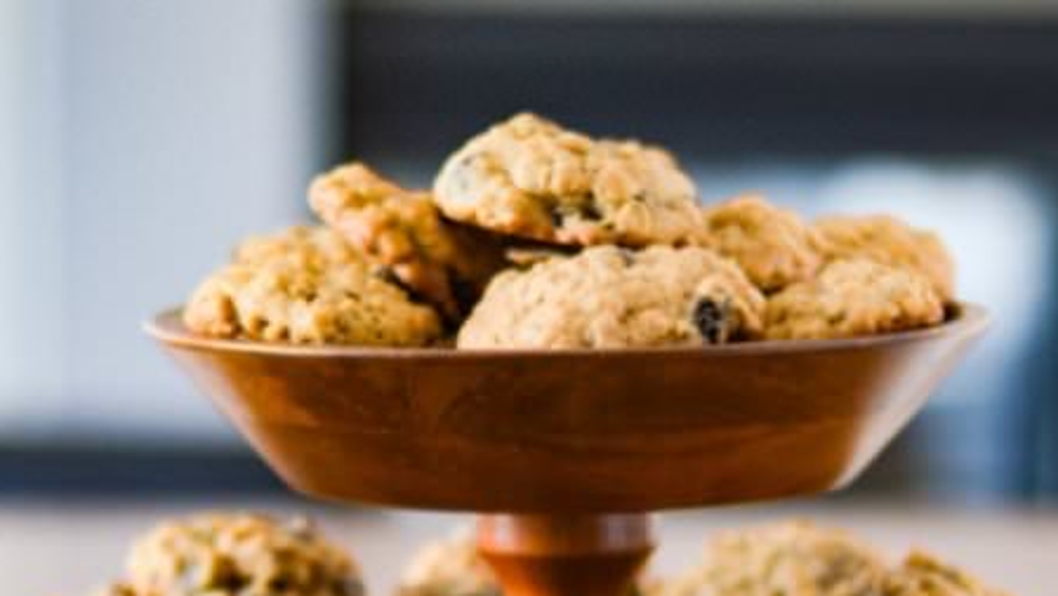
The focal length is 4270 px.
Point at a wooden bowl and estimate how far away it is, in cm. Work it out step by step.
Location: (573, 418)
Opposite edges: (234, 425), (927, 396)
Size in pixels = √((927 − 234)² + (425 − 396)²) = 694 px
Physical size ≈ 14.8 cm
Depth = focal length × physical size / size in pixels = 4270 × 14.8 / 694 = 91.1 cm
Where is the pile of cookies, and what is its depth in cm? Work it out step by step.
Location: (566, 255)
Opposite edges: (220, 269), (948, 262)
Size in pixels = √((948 − 220)² + (269 − 262)²) = 728 px
Physical size ≈ 15.8 cm
Depth = focal length × physical size / size in pixels = 4270 × 15.8 / 728 = 92.7 cm
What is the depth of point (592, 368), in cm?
88.7
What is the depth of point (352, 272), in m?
0.92
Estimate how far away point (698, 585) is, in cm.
102.2
